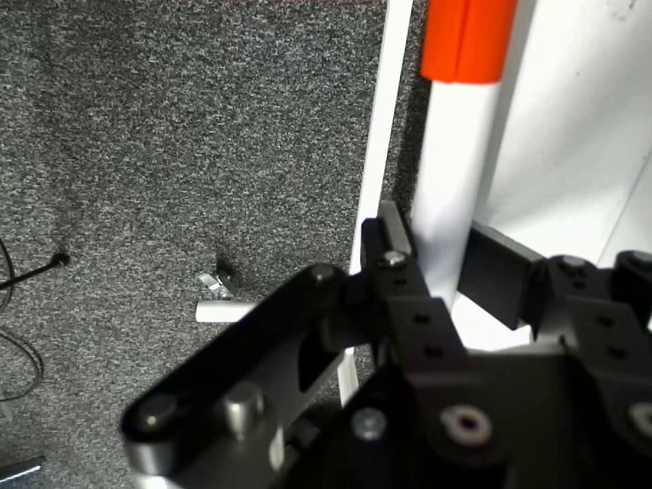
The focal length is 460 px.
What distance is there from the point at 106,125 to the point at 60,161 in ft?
0.361

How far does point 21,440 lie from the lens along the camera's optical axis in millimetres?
1176

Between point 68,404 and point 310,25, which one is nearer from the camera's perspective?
point 310,25

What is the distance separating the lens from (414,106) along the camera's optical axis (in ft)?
2.526

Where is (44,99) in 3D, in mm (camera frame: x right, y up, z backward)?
(-451, 233, -762)

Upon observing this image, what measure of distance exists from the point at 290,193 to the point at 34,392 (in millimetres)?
781

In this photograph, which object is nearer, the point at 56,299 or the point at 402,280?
the point at 402,280

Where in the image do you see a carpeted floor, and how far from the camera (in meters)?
[185, 136], 0.799 meters

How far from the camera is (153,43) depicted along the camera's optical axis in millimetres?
723

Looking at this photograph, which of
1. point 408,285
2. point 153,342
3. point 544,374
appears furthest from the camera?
point 153,342

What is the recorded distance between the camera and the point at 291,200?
2.847 ft

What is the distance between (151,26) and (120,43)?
5.6cm

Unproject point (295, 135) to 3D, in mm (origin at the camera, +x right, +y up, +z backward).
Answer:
(-51, 188, -805)

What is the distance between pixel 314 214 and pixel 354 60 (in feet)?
0.932

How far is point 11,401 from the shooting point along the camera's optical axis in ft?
3.629

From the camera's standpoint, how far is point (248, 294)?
0.975m

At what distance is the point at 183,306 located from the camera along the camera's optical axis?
3.227ft

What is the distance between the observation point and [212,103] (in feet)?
2.533
